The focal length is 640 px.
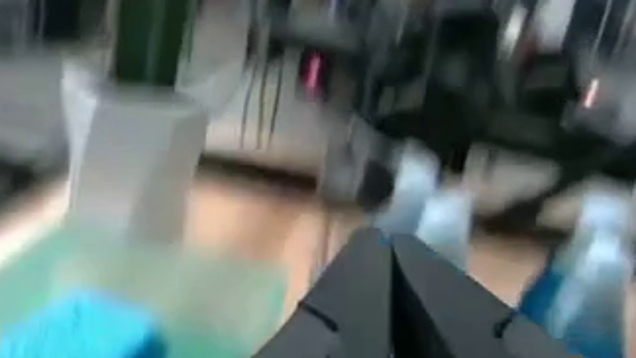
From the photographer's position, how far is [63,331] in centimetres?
39.5

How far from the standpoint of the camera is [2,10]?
4.085 metres

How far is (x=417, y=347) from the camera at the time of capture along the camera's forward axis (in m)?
0.083

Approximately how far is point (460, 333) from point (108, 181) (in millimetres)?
585

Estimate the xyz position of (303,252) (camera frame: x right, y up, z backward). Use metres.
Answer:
(-0.015, -0.076, -0.669)

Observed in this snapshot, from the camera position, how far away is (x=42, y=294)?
45.4 centimetres

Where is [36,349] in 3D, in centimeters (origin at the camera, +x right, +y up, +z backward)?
(-16.2, -9.8, -37.5)

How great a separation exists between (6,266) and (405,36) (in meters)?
0.376

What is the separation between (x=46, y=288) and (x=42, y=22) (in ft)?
13.657

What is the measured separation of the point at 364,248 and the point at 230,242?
0.570 m

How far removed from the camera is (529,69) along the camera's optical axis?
0.614 m

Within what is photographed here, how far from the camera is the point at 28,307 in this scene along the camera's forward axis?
43.7 cm

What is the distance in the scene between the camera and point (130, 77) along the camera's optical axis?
0.622 meters

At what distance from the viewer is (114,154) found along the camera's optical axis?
1.980 ft

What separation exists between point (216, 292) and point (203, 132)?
0.195m

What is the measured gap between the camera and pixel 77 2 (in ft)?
13.526

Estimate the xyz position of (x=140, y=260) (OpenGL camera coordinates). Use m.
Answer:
(-0.143, -0.065, -0.521)
